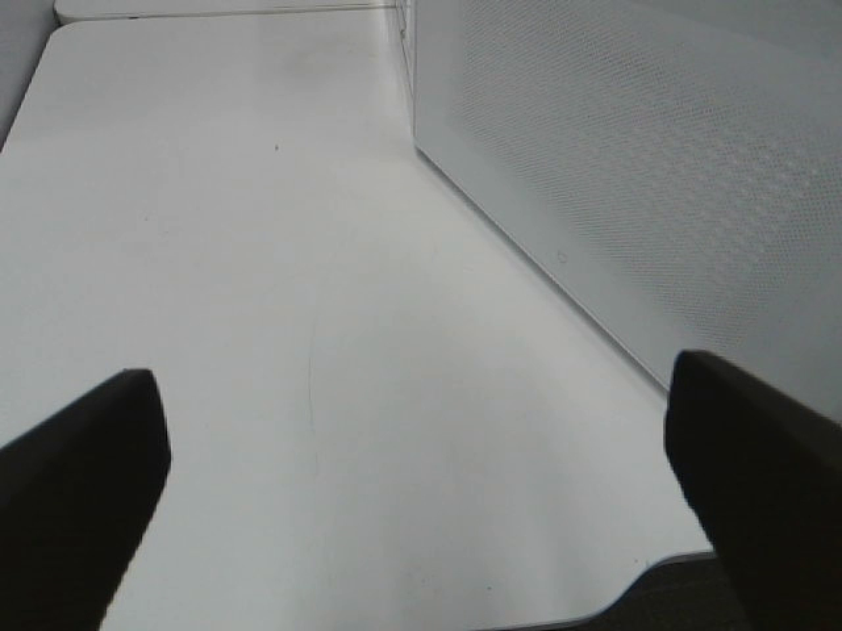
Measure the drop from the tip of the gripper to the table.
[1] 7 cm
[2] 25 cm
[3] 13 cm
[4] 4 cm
2
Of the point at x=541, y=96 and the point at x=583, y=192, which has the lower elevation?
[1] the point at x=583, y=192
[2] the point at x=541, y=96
1
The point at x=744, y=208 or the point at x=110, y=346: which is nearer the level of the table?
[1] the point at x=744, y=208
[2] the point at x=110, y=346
2
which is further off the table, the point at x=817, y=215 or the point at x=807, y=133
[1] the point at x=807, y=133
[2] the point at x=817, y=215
1
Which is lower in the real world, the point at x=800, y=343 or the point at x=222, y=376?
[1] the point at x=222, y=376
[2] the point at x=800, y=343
1
